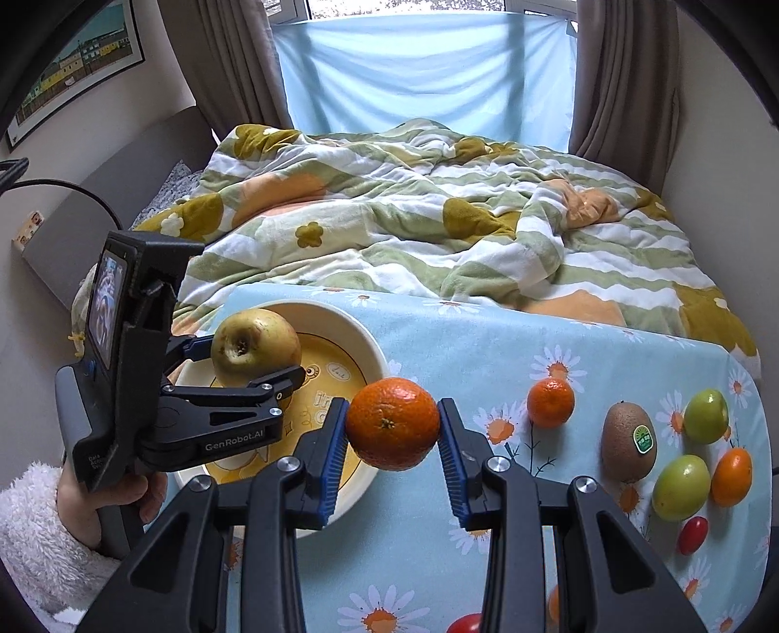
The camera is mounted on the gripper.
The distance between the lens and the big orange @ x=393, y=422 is 4 inches.
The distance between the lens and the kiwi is 6 inches.
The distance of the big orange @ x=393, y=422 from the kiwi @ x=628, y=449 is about 7 inches.
